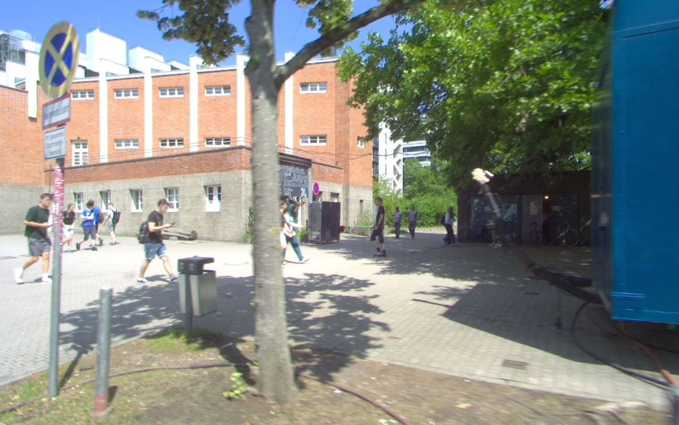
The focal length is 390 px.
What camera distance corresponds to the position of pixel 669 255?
123 inches

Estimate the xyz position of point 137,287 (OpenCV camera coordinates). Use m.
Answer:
(-4.18, 1.48, 7.99)

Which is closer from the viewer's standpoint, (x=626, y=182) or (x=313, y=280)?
(x=626, y=182)

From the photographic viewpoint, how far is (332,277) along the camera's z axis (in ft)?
28.2

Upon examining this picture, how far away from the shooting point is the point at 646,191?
320 cm

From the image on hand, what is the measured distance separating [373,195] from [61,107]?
103 feet

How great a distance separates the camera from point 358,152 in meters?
26.4

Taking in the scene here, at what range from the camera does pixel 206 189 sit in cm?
1874

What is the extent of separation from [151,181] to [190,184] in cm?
296

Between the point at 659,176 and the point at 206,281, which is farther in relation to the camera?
the point at 206,281

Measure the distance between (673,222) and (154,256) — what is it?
27.0 feet

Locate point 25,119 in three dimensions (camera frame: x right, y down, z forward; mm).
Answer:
(-20612, -5849, 25253)

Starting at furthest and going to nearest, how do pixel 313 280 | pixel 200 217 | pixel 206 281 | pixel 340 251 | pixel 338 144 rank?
pixel 338 144
pixel 200 217
pixel 340 251
pixel 313 280
pixel 206 281

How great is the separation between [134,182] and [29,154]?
10292 millimetres

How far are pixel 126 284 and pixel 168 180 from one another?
12758mm

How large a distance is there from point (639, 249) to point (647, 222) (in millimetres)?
214

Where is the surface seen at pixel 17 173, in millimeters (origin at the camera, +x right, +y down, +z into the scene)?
(-20830, -2396, 24839)

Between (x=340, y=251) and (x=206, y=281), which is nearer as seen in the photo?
(x=206, y=281)

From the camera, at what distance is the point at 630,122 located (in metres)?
3.25

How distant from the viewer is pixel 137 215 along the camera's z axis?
21216 mm

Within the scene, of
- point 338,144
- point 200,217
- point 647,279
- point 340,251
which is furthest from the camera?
point 338,144

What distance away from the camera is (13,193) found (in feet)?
80.8

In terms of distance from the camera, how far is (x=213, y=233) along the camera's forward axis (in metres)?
18.3
